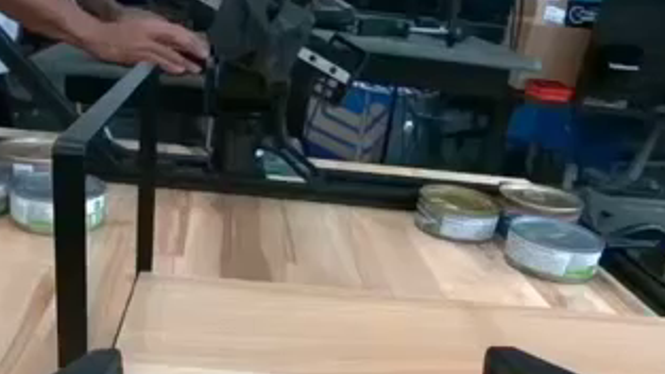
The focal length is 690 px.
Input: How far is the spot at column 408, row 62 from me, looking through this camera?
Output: Roughly 105.9 cm
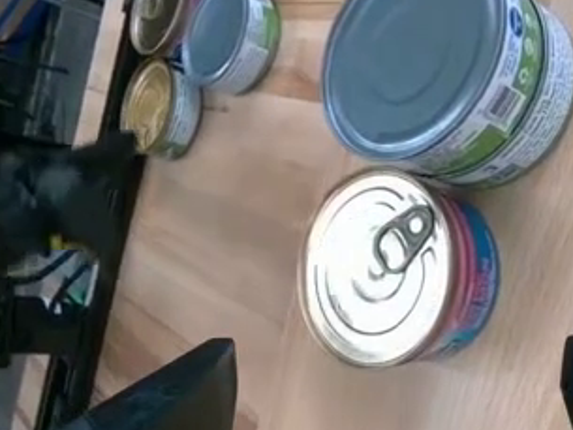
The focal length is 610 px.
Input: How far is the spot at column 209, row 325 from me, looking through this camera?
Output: Roughly 49.3 cm
